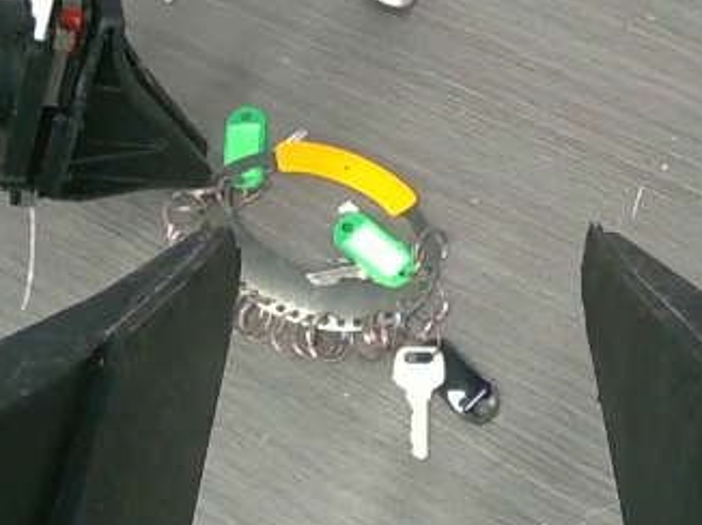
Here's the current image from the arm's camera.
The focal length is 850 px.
fingertips to the bare silver key near column 418, row 364 under 60 cm?
Yes.

